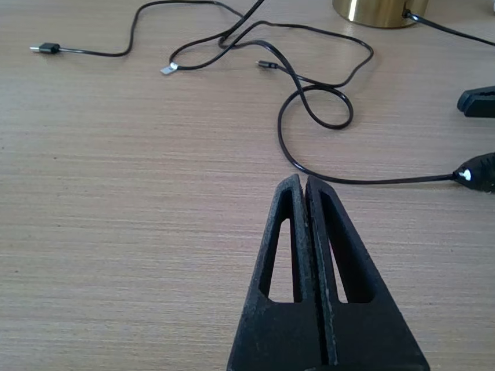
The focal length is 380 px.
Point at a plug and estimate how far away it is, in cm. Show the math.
Position in the image: (486, 174)
Endpoints: (483, 154), (492, 191)
Apparent size = sqrt((492 - 483)**2 + (191 - 154)**2) = 38 px
Actual size ~ 3.1 cm
Distance from the camera = focal length * actual size / apparent size = 380 * 3.1 / 38 = 31.0 cm
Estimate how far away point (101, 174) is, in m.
0.310
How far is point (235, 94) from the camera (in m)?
0.378
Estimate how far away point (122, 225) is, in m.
0.280
